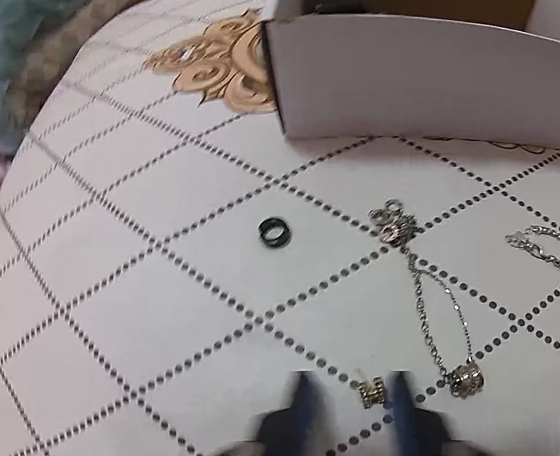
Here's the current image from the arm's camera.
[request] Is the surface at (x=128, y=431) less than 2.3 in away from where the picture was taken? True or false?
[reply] False
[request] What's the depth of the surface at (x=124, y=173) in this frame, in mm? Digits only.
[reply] 197
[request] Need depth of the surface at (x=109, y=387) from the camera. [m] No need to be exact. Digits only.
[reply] 0.13
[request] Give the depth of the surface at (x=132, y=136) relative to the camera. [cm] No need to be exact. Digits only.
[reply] 21
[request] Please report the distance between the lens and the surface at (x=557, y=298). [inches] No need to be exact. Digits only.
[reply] 5
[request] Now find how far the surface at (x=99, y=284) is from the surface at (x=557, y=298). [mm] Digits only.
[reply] 211
